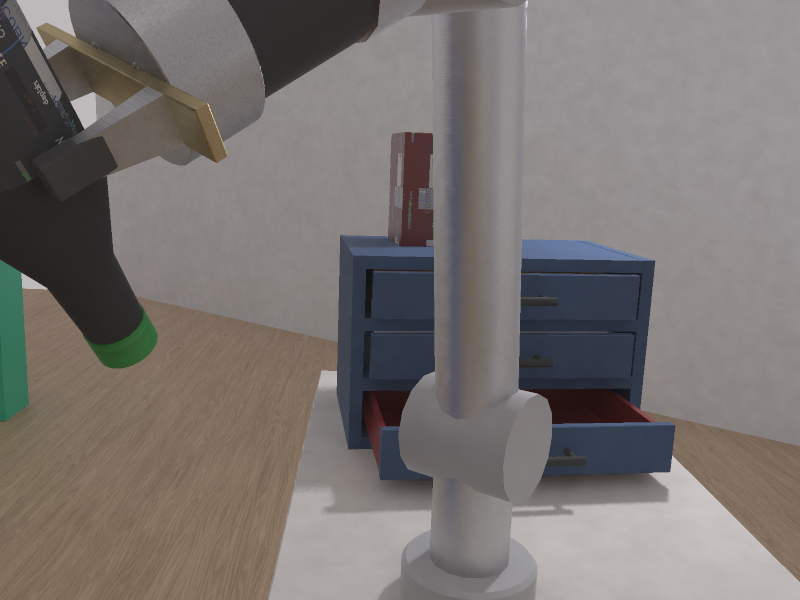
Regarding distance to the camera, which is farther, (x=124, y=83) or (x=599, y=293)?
(x=599, y=293)

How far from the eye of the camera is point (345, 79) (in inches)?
161.87

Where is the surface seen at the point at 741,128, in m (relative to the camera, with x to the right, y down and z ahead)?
(1.356, -0.681, 2.981)

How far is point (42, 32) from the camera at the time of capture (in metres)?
0.34

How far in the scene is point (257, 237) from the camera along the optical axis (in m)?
4.68

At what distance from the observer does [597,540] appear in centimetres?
77.9

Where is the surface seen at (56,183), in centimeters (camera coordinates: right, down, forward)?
(-12.2, -4.1, 26.7)

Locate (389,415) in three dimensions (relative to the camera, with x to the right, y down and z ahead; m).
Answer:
(-0.015, 0.165, 1.073)

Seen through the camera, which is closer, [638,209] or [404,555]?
[404,555]

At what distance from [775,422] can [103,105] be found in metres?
4.78

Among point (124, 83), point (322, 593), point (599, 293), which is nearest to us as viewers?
point (124, 83)

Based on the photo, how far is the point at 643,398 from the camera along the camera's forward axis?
3359 millimetres

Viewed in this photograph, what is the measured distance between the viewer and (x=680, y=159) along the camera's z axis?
10.278ft

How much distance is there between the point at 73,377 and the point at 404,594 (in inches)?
128.69

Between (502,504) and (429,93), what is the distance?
3403 millimetres

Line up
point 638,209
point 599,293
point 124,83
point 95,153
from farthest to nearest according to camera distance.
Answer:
point 638,209, point 599,293, point 124,83, point 95,153

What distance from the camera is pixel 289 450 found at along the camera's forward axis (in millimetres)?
2765

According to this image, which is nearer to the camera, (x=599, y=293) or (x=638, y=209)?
(x=599, y=293)

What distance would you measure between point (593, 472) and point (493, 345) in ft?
1.27

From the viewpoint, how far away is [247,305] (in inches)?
189.44

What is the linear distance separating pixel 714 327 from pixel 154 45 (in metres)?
3.19

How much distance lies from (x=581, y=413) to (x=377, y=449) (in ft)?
1.19

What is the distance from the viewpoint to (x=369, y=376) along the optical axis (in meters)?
0.98
